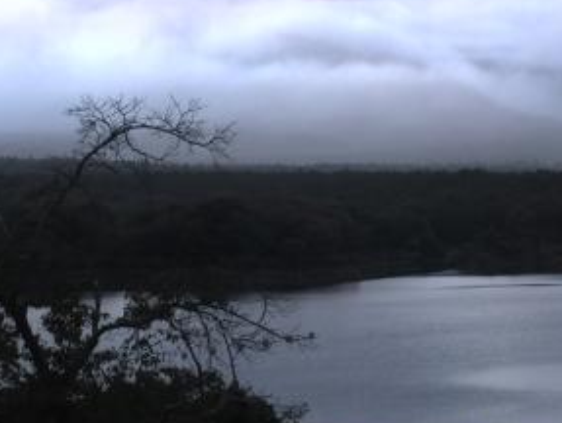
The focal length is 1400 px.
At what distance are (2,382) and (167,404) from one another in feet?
7.79

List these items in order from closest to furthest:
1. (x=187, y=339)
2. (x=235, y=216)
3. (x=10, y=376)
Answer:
(x=187, y=339) < (x=10, y=376) < (x=235, y=216)

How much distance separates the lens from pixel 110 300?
10.6m

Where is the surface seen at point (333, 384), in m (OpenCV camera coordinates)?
(1.45, 4.71, 38.36)

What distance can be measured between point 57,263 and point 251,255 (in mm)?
42790

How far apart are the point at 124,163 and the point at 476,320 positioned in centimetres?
4640

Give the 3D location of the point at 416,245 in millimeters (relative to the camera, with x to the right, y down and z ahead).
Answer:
(7390, 1874, 76467)

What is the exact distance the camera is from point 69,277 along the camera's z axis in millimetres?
8719

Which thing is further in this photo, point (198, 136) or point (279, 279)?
point (279, 279)

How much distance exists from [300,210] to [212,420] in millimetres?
55845

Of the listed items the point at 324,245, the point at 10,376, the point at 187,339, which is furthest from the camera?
the point at 324,245

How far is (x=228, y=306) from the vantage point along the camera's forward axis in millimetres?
7398

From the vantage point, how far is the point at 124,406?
25.3 feet

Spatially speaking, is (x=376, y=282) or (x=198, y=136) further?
(x=376, y=282)

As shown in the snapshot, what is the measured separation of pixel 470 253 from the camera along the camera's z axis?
79380 millimetres

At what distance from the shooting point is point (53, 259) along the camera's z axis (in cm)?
982

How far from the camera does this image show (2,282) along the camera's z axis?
7431 millimetres

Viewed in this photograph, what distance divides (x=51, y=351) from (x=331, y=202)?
2614 inches

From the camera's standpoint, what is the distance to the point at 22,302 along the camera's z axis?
26.2ft

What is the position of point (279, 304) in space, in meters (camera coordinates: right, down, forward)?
(-0.01, 0.56, 8.47)

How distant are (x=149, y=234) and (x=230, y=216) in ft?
76.8

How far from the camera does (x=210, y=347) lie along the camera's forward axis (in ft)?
24.0
